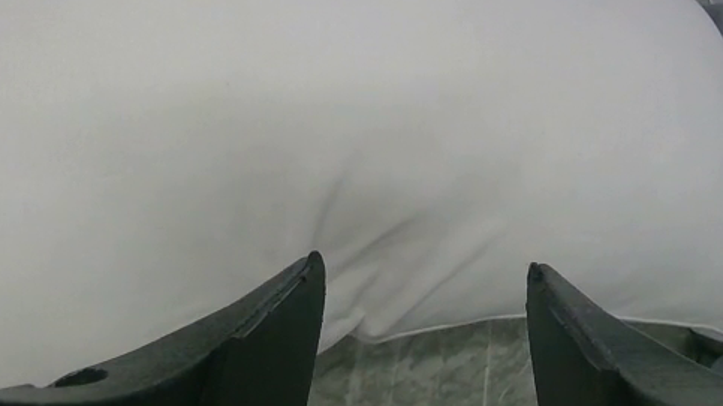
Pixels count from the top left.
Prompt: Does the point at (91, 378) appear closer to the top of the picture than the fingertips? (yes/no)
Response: No

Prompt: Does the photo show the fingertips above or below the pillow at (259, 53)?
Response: Below

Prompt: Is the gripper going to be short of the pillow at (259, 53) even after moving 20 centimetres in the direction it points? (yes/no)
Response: No

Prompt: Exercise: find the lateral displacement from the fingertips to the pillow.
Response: 7.1 centimetres left

